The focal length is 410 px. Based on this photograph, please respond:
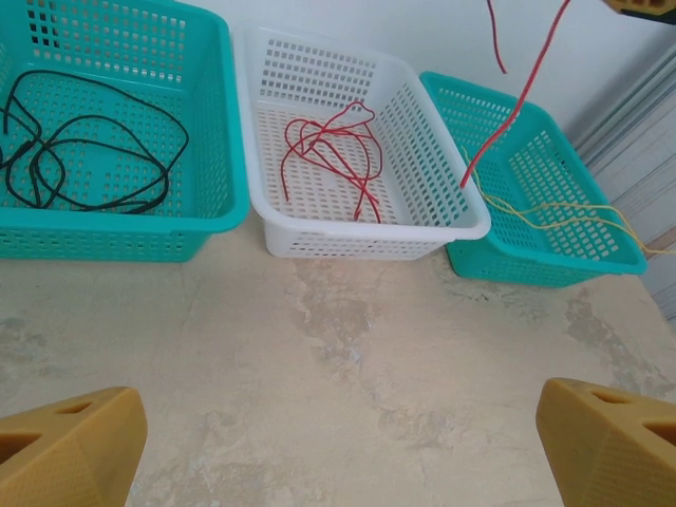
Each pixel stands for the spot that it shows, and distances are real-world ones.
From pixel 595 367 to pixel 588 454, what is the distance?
0.558 meters

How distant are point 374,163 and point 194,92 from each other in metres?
0.265

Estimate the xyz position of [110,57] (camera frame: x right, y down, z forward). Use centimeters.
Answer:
(-28.0, -24.2, 51.0)

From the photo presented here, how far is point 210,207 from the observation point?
40.0 cm

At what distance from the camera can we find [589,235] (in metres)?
0.591

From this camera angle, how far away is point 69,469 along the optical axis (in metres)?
0.070

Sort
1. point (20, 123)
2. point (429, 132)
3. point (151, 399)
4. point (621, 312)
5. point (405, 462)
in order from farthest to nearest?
point (621, 312)
point (429, 132)
point (20, 123)
point (405, 462)
point (151, 399)

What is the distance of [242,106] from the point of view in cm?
42.6

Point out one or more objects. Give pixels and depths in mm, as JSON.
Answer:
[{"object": "white basket", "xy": [348, 246], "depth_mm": 437}]

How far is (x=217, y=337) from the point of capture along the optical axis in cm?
38.2

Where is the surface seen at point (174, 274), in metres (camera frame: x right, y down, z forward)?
(-0.156, 0.023, 0.404)

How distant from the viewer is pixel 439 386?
43.7cm

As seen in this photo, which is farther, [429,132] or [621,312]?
[621,312]

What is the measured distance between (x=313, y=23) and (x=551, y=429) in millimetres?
675

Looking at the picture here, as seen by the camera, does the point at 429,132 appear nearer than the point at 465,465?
No

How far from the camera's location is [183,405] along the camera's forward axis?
13.33 inches

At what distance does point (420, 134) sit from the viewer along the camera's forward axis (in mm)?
560

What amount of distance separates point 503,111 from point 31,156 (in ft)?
2.226
